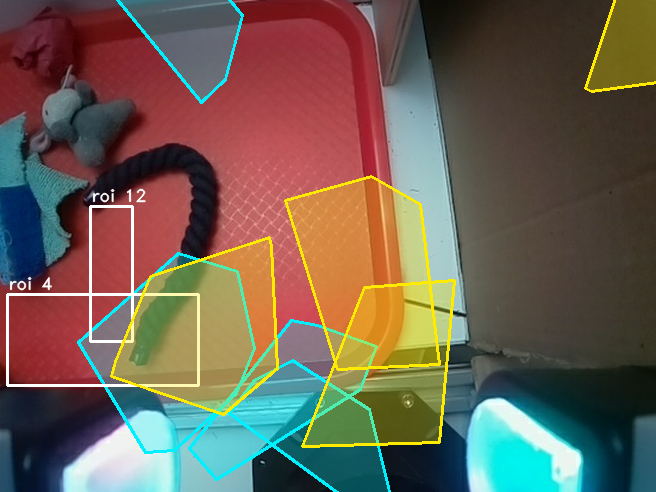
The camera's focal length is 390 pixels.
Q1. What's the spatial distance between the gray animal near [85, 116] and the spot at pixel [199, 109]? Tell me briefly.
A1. approx 8.1 cm

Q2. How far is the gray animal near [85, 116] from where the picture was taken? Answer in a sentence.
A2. I'd say 26.8 cm.

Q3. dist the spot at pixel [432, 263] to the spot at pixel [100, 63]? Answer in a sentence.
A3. The distance is about 30.8 cm.

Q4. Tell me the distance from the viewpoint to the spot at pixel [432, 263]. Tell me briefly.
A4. 29.3 cm or so.

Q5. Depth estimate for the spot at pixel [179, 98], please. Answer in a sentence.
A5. The camera is 30.3 cm from the spot at pixel [179, 98].

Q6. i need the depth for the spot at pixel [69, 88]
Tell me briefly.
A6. About 26.4 cm from the camera.

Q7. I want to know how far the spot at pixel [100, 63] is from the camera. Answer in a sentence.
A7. I'd say 30.5 cm.

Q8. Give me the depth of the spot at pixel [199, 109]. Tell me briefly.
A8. Somewhere near 30.2 cm.

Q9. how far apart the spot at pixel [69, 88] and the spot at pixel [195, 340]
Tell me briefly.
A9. Roughly 20.1 cm.

